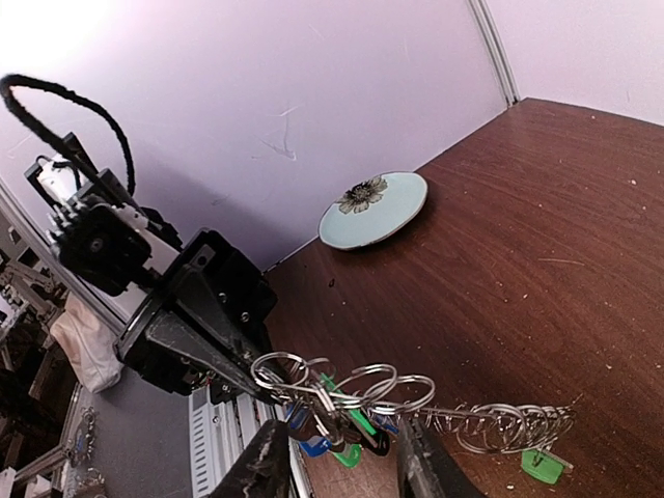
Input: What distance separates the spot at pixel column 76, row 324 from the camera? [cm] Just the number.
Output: 57.0
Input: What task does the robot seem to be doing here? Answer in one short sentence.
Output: The robot seems to be handling a tangled bundle of metal wire loops with coloured tags.
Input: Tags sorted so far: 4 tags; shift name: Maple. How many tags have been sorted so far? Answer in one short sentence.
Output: So far, 4 tags have been sorted.
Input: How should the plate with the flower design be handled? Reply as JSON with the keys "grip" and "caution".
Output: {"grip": "hold it gently by the rim", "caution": "keep it level and set it down softly, as it may break"}
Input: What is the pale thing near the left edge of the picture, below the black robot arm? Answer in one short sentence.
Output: It looks like a piece of pale, crumpled cloth or soft material.
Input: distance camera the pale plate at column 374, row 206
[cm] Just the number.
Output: 60.5
